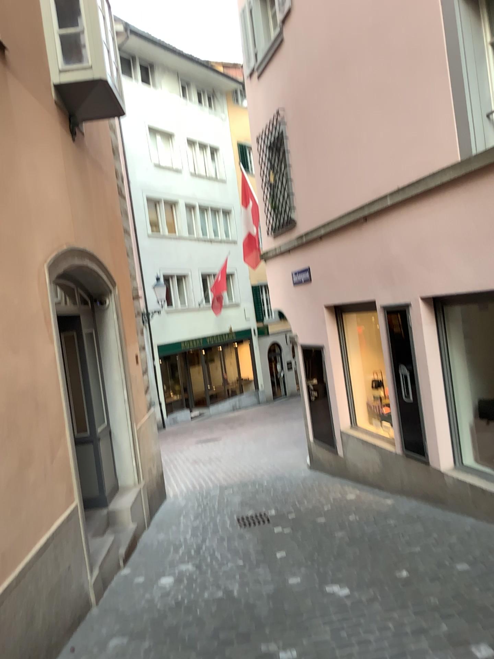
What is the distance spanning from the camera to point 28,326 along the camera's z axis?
144 inches

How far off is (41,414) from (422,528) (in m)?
3.39

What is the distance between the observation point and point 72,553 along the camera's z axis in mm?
3967

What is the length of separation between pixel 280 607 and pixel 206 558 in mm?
1315

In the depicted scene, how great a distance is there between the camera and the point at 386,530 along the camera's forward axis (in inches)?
196

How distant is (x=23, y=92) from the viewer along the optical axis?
13.4ft

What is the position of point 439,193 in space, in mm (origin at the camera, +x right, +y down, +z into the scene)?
(1679, -1176, 4797)

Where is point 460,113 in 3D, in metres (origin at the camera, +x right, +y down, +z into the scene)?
(1.75, -1.76, 4.51)

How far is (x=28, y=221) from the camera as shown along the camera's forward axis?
12.8ft

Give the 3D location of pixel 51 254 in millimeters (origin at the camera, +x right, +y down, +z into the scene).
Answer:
(-1586, -587, 4426)

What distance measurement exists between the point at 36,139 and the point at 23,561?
9.93ft

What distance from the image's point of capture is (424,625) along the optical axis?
3.24m

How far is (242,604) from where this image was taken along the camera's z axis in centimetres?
393

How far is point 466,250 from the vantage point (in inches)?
182

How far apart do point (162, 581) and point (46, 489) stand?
1491mm

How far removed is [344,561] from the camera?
14.7 ft
